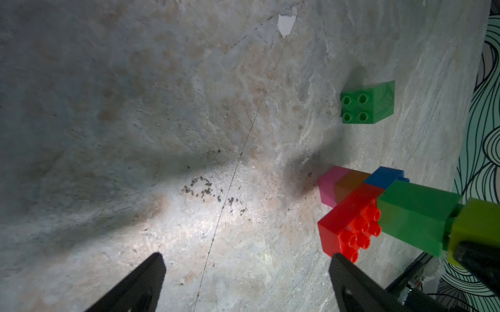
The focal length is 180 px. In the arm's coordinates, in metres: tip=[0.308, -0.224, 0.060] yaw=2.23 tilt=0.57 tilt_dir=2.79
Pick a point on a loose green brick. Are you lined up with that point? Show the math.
Loose green brick: at (367, 103)
Where the gripper would land: (215, 215)
Gap right in the picture ≈ 0.145 m
Gap up in the picture ≈ 0.088 m
Picture right, in the arm's axes = (cos(yaw), sin(yaw)) = (cos(2.23), sin(2.23)) = (-0.612, 0.790)
Picture up, in the arm's axes = (-sin(yaw), cos(yaw)) = (-0.790, -0.612)
Move = gap right × picture right + gap up × picture up = 0.145 × (-0.612, 0.790) + 0.088 × (-0.790, -0.612) = (-0.158, 0.061) m
Target = tip + move = (0.308, -0.224) + (-0.158, 0.061) = (0.150, -0.163) m
Length of the move = √((-0.158)² + 0.061²) = 0.169 m
Lined up (within 0.02 m)? 0.169 ≥ 0.02, so no
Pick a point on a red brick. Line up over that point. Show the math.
Red brick: at (349, 223)
Where the gripper would land: (215, 215)
Gap right in the picture ≈ 0.084 m
Gap up in the picture ≈ -0.001 m
Picture right, in the arm's axes = (cos(yaw), sin(yaw)) = (cos(2.23), sin(2.23)) = (-0.612, 0.790)
Picture up, in the arm's axes = (-sin(yaw), cos(yaw)) = (-0.790, -0.612)
Move = gap right × picture right + gap up × picture up = 0.084 × (-0.612, 0.790) + (-0.001) × (-0.790, -0.612) = (-0.051, 0.067) m
Target = tip + move = (0.308, -0.224) + (-0.051, 0.067) = (0.257, -0.157) m
Length of the move = √((-0.051)² + 0.067²) = 0.084 m
Lined up to begin with (within 0.02 m)? 0.084 ≥ 0.02, so no
